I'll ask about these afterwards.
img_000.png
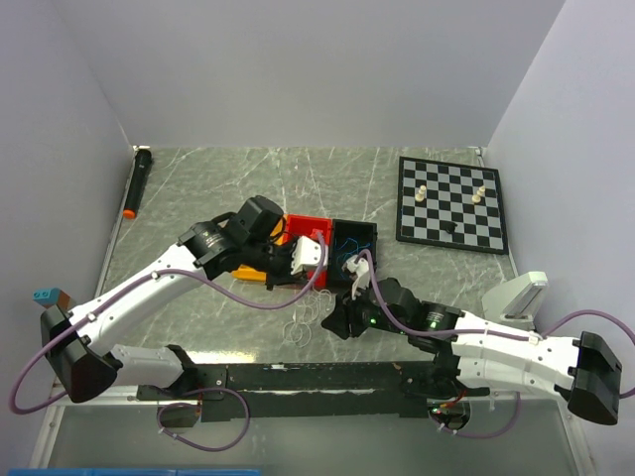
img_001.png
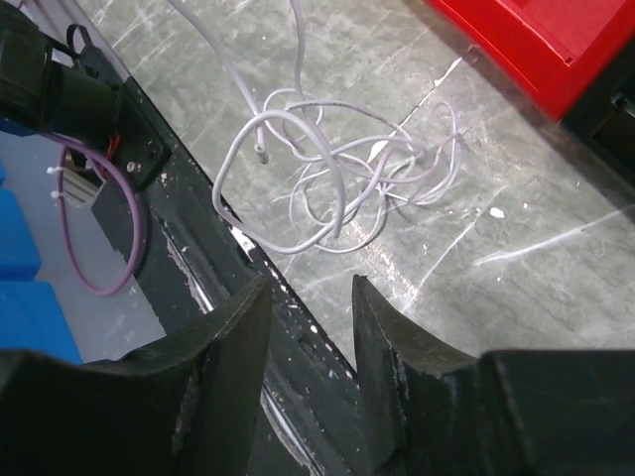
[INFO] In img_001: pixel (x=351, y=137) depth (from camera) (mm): 275
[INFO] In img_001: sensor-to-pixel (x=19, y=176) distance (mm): 481
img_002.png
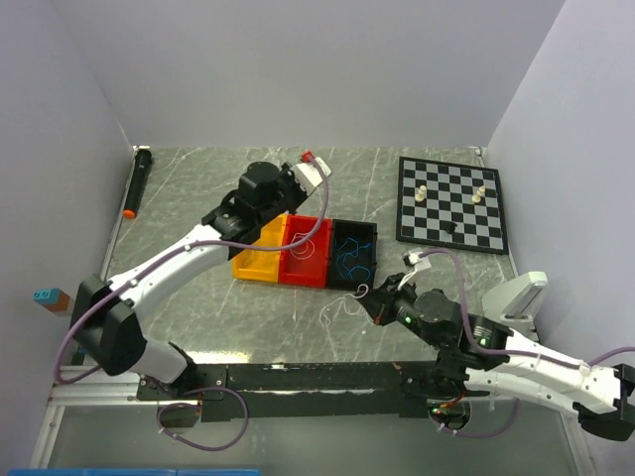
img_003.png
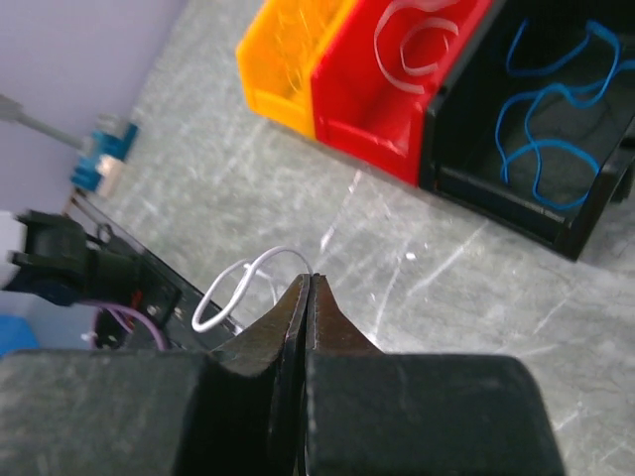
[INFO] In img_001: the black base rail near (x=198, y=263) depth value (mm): 328
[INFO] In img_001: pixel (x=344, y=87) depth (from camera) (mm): 281
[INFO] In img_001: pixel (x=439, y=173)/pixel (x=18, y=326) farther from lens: pixel (x=18, y=326)
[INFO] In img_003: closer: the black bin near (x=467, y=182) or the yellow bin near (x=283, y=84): black bin
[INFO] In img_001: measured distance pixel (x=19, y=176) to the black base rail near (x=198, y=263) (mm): 330
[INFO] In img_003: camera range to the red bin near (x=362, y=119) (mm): 388
